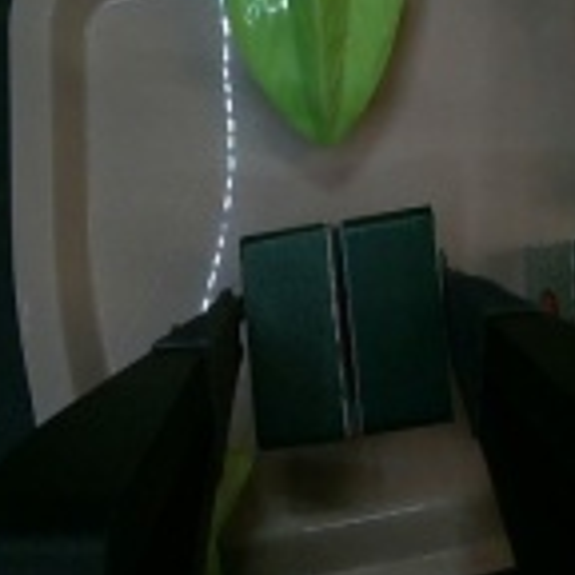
real distance the spot at x=113, y=73 to the pink tray near x=113, y=97 (centimetres): 0.5
the pink tray near x=113, y=97 distance to camera (centimetres): 18.0
the spot at x=377, y=525 z-depth (centimetres): 17.2
the spot at x=153, y=33 depth from viewpoint (centimetres): 17.9
